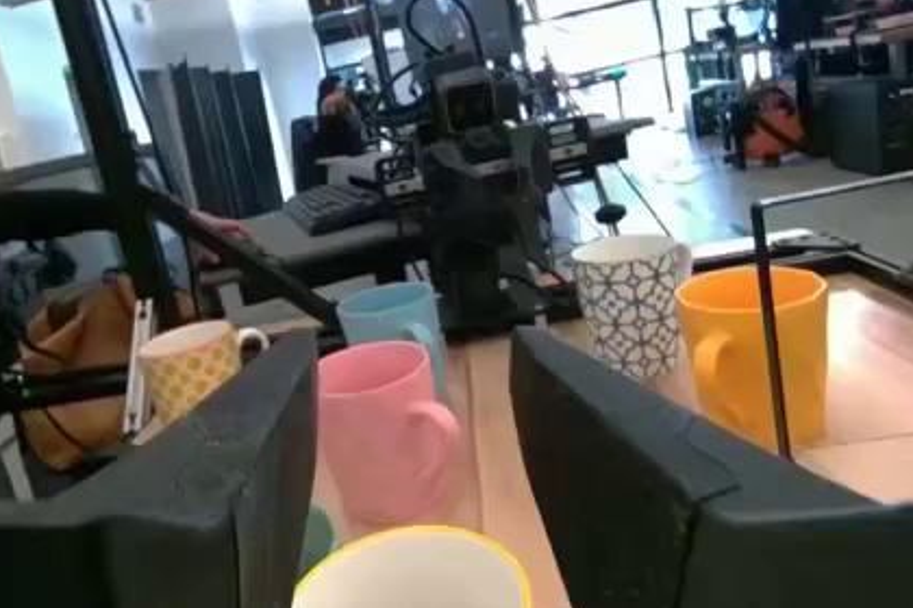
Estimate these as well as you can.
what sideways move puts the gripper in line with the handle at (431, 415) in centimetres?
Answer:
right by 3.4
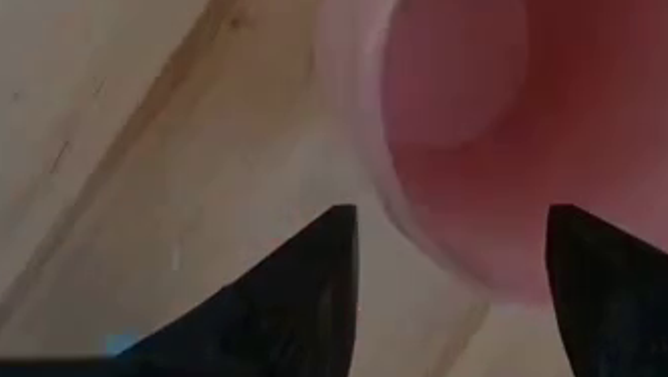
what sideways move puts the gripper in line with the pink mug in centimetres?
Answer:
right by 3.5
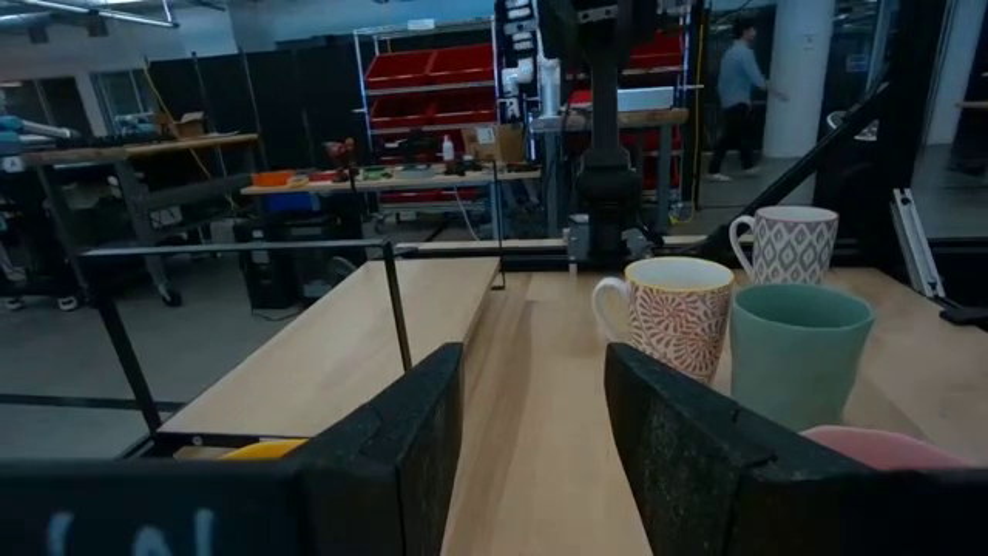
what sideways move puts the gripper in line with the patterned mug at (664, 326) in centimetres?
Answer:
right by 12.1
